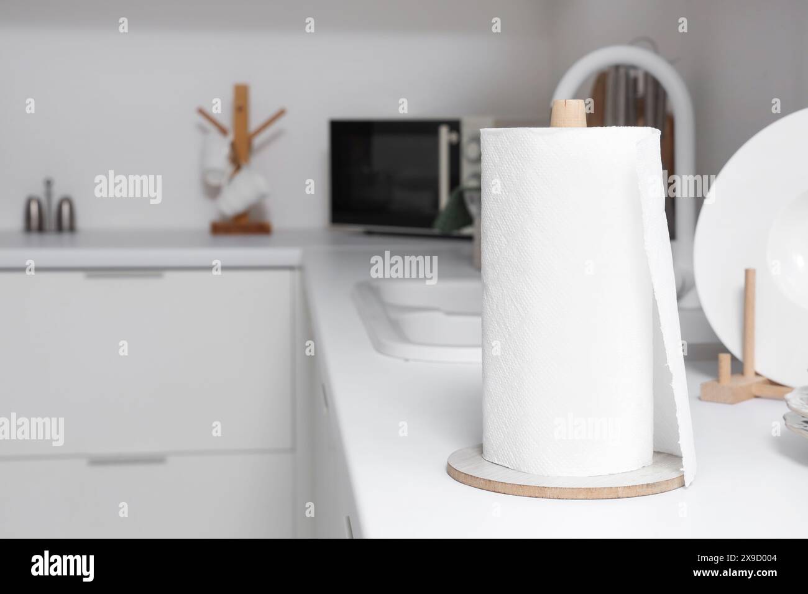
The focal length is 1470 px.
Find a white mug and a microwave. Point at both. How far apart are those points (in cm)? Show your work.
White mug: pixel (242, 191), depth ≈ 293.0 cm
Microwave: pixel (401, 169), depth ≈ 280.6 cm
Gap across the image ≈ 31.8 cm
Depth gap = 293.0 - 280.6 = 12.4 cm
Straight-line distance = sqrt(gap across the image^2 + depth gap^2) = sqrt(31.8^2 + 12.4^2) = 34.1 cm
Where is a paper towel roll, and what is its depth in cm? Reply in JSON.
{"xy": [578, 304], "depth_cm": 119.9}
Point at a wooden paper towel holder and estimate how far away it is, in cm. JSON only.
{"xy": [565, 487], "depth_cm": 119.6}
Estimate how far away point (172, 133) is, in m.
3.069
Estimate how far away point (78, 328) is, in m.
2.511
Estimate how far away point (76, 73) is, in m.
3.034
